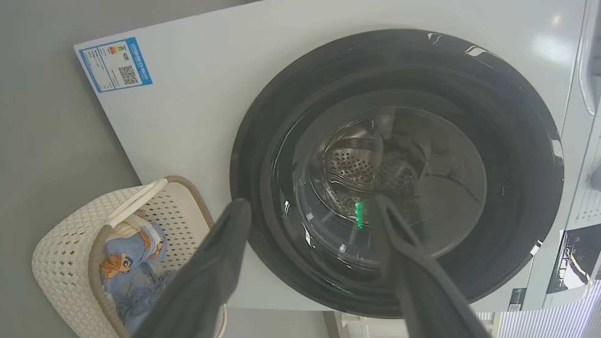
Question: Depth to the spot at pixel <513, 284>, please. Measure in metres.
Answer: 0.519 m

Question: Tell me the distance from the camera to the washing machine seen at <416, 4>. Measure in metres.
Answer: 0.344 m

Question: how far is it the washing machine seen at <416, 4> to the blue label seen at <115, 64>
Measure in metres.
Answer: 0.426 m

